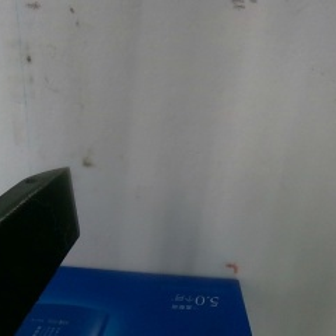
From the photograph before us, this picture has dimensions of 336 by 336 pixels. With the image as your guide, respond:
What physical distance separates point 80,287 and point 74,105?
12.7cm

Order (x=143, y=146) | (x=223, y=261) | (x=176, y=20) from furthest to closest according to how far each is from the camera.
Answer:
1. (x=223, y=261)
2. (x=143, y=146)
3. (x=176, y=20)

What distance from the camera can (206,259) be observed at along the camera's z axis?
0.774 feet

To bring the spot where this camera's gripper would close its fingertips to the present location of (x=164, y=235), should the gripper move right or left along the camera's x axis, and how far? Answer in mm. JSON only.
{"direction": "left", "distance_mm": 22}

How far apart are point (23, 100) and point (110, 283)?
142 mm

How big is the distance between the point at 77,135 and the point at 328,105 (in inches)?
6.81

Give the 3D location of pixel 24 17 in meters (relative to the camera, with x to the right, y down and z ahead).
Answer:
(-0.089, -0.094, 0.197)

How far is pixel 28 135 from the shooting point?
21.8cm

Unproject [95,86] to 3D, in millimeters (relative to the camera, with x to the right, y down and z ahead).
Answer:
(-47, -54, 205)

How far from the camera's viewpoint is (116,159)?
8.60 inches

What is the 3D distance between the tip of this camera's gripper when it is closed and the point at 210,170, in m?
0.10

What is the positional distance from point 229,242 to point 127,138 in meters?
0.11

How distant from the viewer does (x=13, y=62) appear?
20.5 cm

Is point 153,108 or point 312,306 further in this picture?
point 312,306

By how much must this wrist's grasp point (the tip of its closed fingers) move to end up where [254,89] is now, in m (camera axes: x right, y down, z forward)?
(0.038, -0.060, 0.087)

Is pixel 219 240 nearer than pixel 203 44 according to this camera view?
No

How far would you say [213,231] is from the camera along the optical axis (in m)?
0.23

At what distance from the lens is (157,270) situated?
0.24 m

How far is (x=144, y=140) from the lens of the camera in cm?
21.3

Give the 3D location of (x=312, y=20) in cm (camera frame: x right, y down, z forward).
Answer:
(9.2, -9.4, 18.5)

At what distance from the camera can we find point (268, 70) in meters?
0.20

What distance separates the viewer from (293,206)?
0.22 metres

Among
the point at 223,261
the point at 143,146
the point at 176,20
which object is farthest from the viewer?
the point at 223,261

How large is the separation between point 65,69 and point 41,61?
0.62 inches

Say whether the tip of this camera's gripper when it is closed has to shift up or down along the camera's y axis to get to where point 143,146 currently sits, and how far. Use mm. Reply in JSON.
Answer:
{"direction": "up", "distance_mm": 23}

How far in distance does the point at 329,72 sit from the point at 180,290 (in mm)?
185
